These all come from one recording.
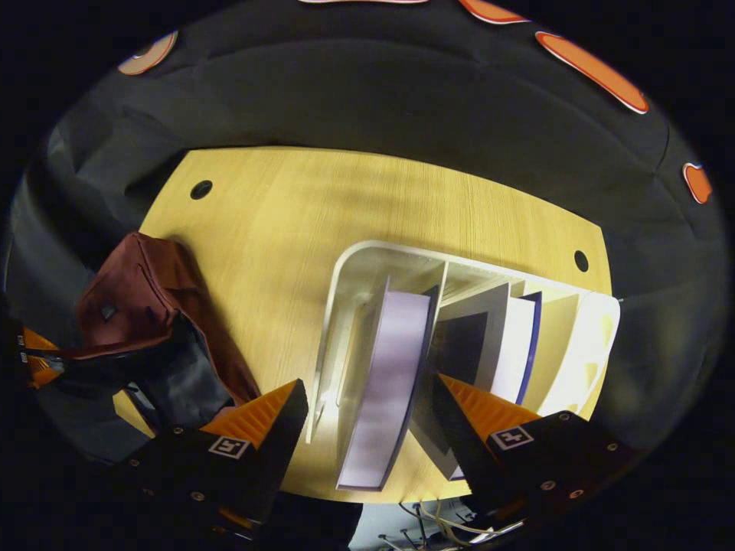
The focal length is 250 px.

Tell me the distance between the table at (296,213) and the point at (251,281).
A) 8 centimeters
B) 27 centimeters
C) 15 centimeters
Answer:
C
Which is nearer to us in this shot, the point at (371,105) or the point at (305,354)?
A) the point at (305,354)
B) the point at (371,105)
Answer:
B
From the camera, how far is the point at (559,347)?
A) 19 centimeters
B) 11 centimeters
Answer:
A
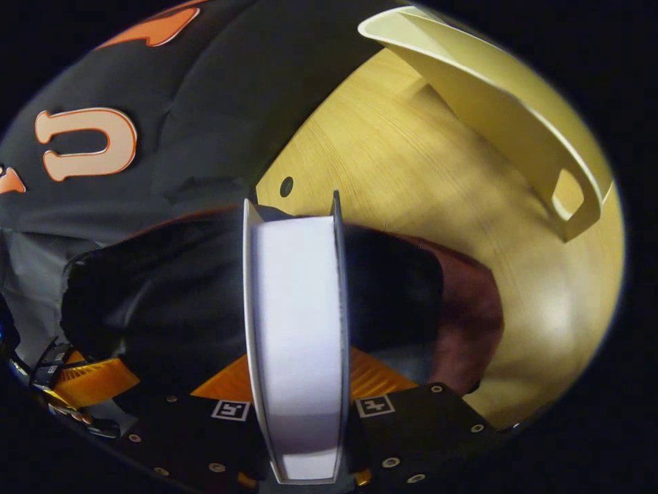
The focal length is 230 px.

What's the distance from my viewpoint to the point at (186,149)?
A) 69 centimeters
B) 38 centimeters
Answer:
B
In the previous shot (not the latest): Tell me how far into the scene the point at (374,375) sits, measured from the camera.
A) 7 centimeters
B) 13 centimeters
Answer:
B
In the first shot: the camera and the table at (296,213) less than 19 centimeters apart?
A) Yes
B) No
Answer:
B
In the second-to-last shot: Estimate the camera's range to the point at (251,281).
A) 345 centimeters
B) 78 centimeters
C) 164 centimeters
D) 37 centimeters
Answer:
D
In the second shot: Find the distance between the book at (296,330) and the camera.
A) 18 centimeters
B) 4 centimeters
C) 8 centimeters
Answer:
C
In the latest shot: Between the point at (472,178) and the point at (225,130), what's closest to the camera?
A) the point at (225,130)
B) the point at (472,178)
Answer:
B
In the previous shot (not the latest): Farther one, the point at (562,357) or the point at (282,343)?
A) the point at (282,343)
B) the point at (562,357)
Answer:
A
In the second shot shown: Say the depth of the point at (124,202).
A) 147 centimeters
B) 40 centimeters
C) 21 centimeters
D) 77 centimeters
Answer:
B
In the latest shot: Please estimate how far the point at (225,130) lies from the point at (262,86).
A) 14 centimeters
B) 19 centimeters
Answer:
A
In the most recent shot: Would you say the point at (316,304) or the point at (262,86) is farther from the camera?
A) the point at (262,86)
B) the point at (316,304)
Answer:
A
